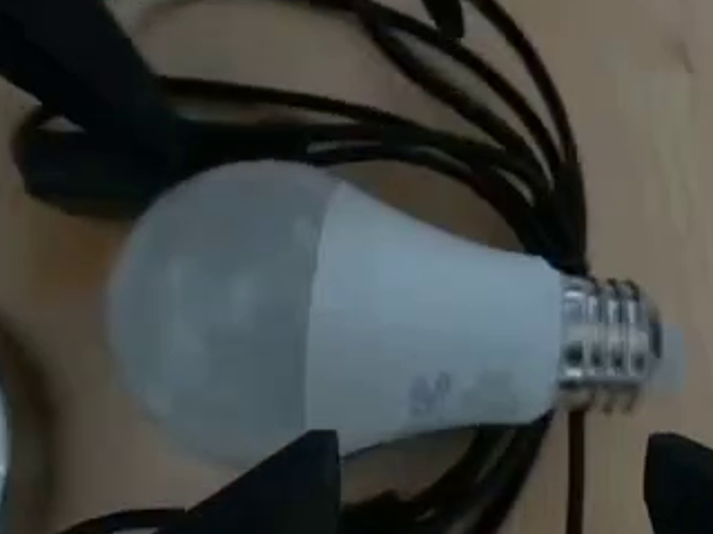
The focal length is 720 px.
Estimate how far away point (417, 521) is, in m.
0.164
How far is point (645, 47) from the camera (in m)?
0.195
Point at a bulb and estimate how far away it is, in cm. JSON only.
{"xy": [315, 317], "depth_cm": 12.5}
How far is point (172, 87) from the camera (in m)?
0.183
